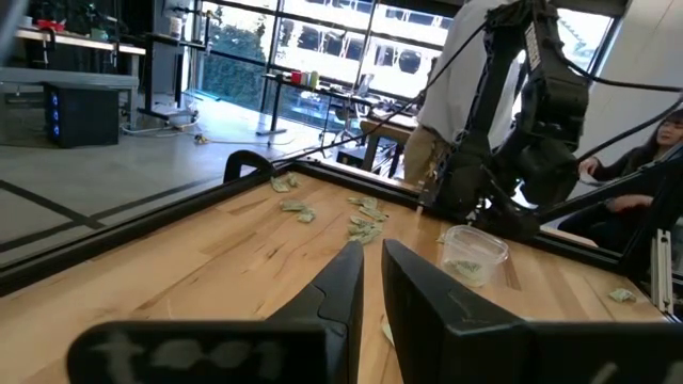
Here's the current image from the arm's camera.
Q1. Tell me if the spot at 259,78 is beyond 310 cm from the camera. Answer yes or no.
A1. yes

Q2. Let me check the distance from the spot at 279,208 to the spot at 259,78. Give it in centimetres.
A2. I get 399 cm.

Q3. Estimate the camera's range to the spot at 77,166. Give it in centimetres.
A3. Roughly 267 cm.

